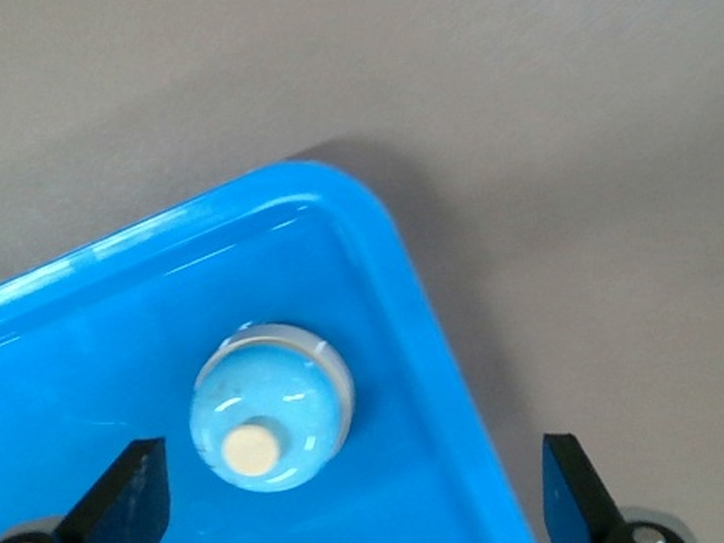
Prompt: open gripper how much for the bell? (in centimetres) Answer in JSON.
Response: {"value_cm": 6.3}

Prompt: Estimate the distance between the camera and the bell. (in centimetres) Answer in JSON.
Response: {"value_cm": 23.2}

